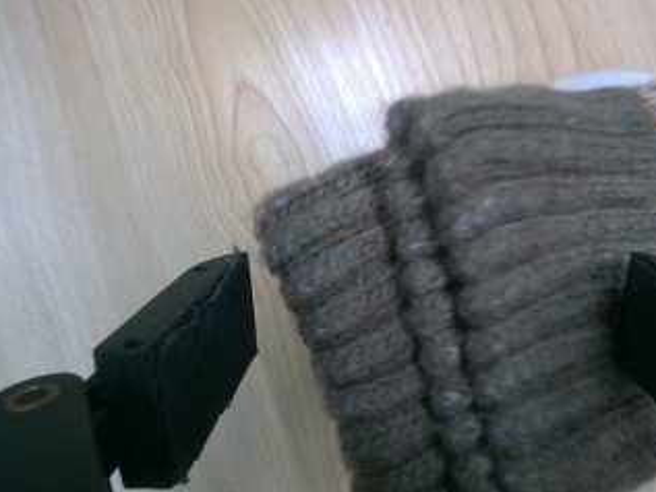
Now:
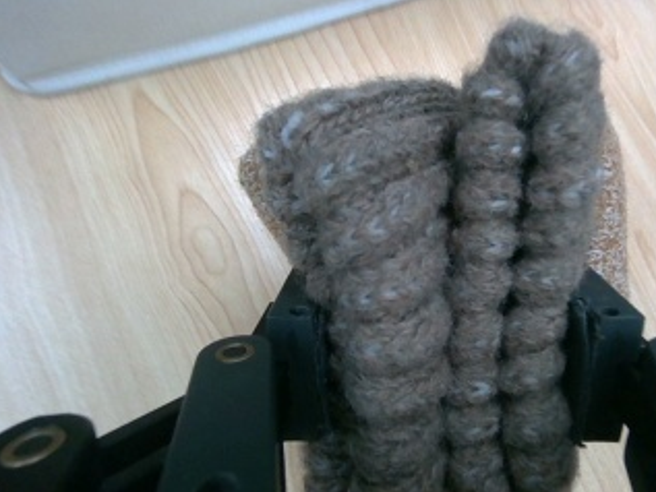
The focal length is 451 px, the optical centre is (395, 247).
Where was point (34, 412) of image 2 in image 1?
[30, 367]
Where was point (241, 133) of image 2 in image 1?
[320, 13]
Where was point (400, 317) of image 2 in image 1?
moved
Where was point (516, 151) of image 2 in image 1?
moved
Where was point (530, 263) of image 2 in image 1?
moved
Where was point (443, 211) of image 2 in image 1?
moved
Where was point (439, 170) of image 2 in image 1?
moved
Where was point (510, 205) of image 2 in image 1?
moved
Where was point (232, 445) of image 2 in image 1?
on the gripper
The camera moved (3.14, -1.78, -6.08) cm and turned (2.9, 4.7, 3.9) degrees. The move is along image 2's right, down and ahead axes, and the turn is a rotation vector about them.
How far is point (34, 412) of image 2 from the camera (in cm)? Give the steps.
Same point in image 1: (30, 367)
Lens distortion: small
Without the rotation = (30, 367) rotated by (-2.9, -4.7, -3.9) degrees = (-32, 430)
Shift in x = -32 - 34 = -66 px
Pixels from centre = -32 - 395 = -427 px
Depth = (focal length * move right - pixels from centre * move ahead) / shift = (451 * 3.14 - (-427) * (-6.08)) / (-66) = (1416.14 - 2596.16) / (-66) = -1180.02 / (-66) = 17.9 cm
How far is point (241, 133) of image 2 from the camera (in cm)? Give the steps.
Same point in image 1: (320, 13)
Lens distortion: small
Without the rotation = (320, 13) rotated by (-2.9, -4.7, -3.9) degrees = (269, 44)
Shift in y = 44 - 133 = -89 px
Pixels from centre = 44 - 247 = -203 px
Depth = (focal length * move down - pixels from centre * move ahead) / shift = (451 * (-1.78) - (-203) * (-6.08)) / (-89) = (-802.78 - 1234.24) / (-89) = -2037.02 / (-89) = 22.9 cm
